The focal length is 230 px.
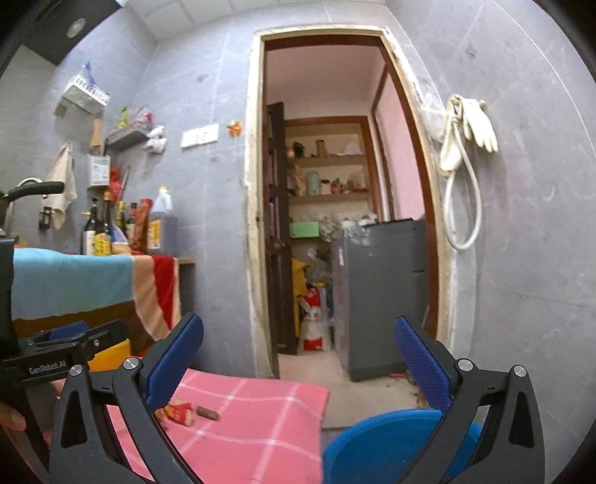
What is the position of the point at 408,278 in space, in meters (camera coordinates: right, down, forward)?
(0.588, 0.157, 1.085)

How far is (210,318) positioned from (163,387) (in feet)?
2.612

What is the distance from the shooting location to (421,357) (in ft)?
0.247

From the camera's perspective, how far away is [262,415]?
0.263 meters

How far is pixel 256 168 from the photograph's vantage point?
0.803 metres

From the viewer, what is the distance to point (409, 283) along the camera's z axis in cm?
108.3

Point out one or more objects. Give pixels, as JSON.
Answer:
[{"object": "blue bin", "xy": [387, 443]}]

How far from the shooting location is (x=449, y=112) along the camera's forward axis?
0.572 metres

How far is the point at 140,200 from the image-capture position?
77.7 cm

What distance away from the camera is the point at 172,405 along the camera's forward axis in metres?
0.241

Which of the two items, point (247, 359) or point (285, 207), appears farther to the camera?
point (285, 207)

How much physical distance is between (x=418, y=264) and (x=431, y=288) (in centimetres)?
29.9

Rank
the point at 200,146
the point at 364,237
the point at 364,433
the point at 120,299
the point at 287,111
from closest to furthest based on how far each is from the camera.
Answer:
the point at 364,433, the point at 120,299, the point at 200,146, the point at 364,237, the point at 287,111

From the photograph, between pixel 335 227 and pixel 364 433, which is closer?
pixel 364 433

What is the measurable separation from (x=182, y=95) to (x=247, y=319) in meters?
1.078

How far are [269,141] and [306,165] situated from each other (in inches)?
21.90

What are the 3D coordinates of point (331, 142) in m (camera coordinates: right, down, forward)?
(0.359, -1.070, 2.133)

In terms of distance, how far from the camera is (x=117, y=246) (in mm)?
634
